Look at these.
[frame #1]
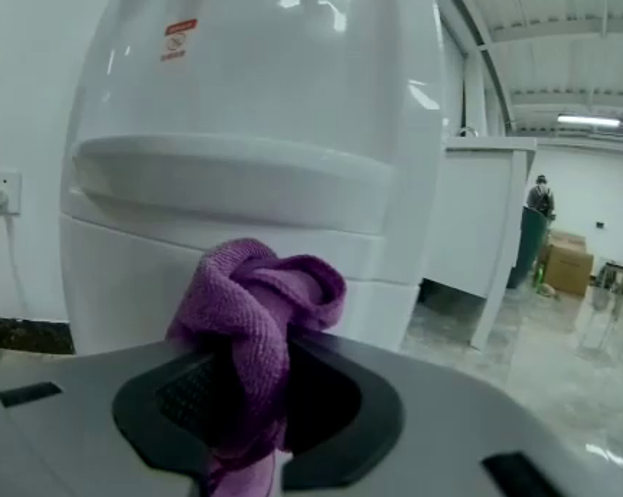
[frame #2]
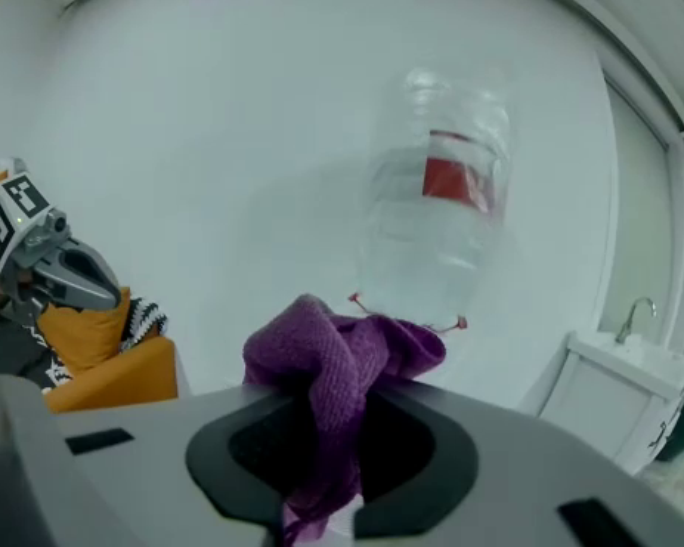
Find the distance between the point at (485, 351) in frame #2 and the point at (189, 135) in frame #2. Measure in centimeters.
It comes to 121.1 centimetres.
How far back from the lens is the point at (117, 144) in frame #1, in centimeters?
Depth: 7.3 centimetres.
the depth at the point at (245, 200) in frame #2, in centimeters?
It's 59.9 centimetres away.
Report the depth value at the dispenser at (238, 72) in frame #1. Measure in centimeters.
12.2 centimetres or so.
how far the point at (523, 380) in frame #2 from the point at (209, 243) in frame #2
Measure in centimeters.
They're about 124.6 centimetres apart.
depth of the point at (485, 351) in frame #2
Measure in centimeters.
About 66.2 centimetres.
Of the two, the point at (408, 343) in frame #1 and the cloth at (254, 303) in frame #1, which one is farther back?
I'd go with the point at (408, 343) in frame #1.
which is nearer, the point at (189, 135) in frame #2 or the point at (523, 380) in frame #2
the point at (189, 135) in frame #2
